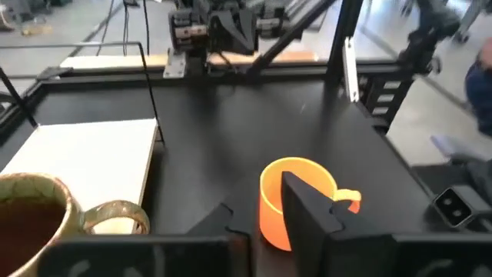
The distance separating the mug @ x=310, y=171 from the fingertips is 20.3 cm.
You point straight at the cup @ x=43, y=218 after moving 18.3 cm to the left and 7.7 cm down.
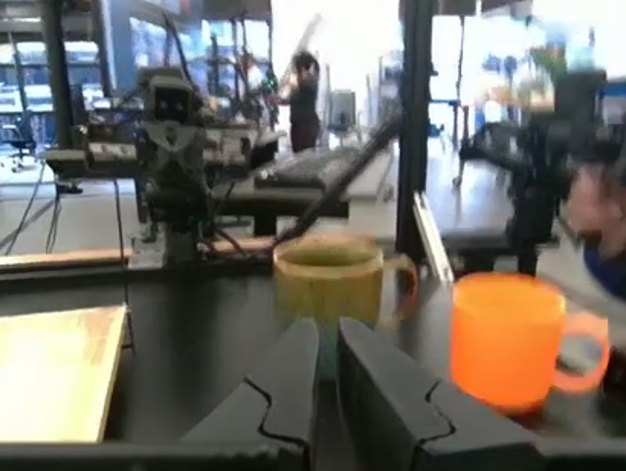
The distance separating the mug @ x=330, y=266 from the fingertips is 34.8 cm.
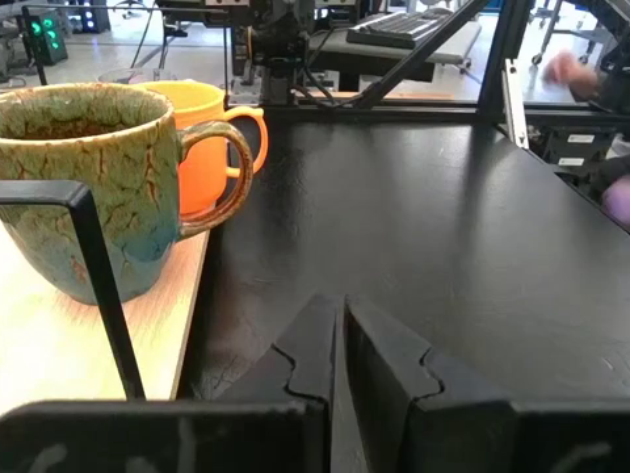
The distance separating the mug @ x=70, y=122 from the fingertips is 22.5 cm.
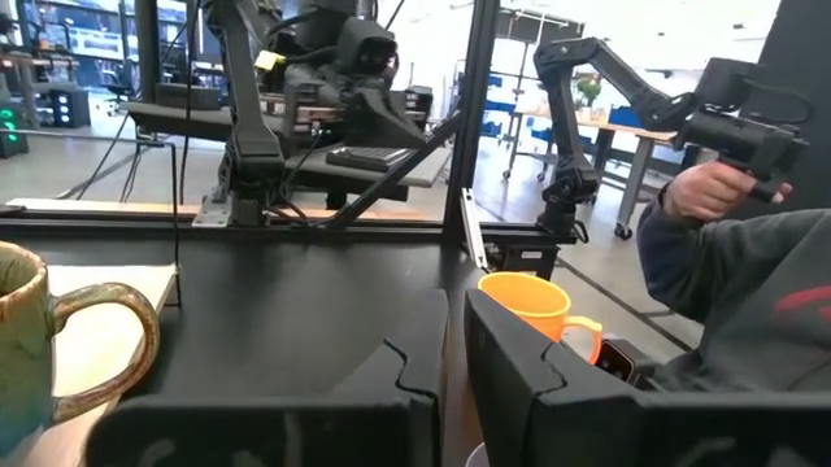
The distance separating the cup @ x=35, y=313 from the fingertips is 19.6 cm.
